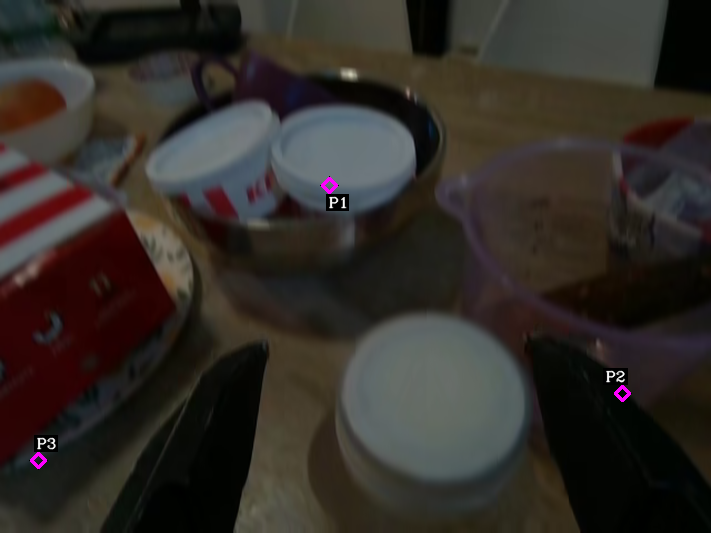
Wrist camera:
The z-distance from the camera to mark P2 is 7.8 cm.
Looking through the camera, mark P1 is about 25.6 cm away.
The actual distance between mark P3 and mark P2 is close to 29.0 cm.
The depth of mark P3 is 24.5 cm.
